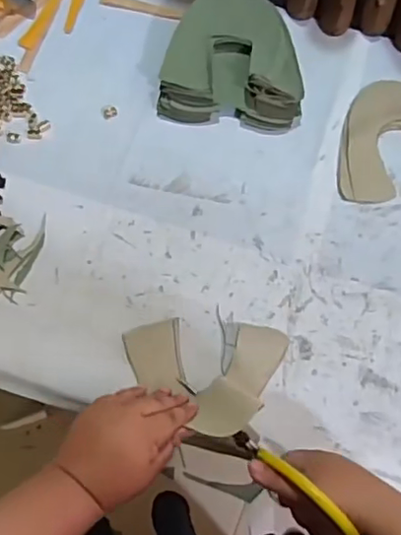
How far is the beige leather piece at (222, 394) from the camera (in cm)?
57.7
